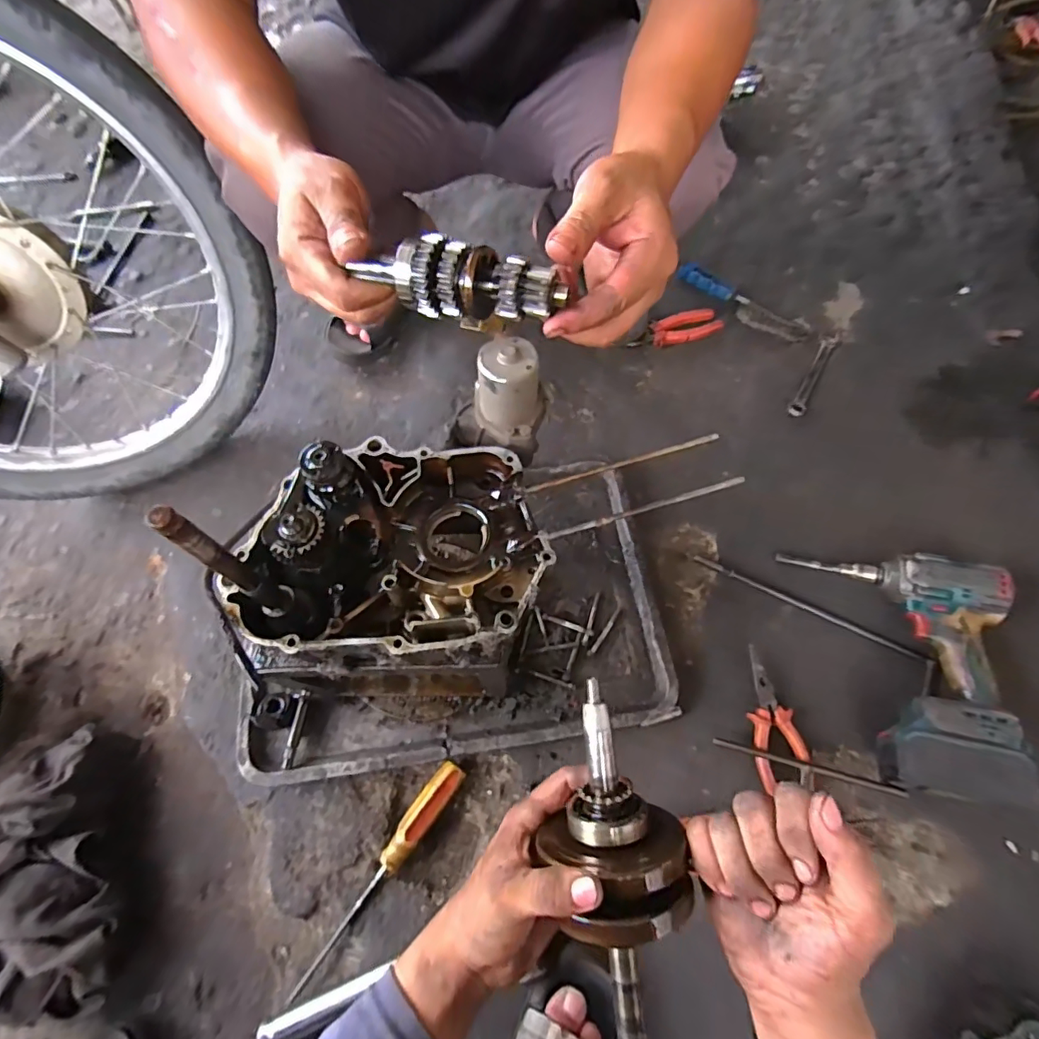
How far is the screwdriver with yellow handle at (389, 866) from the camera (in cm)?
53.5
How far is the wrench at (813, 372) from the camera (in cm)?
78.3
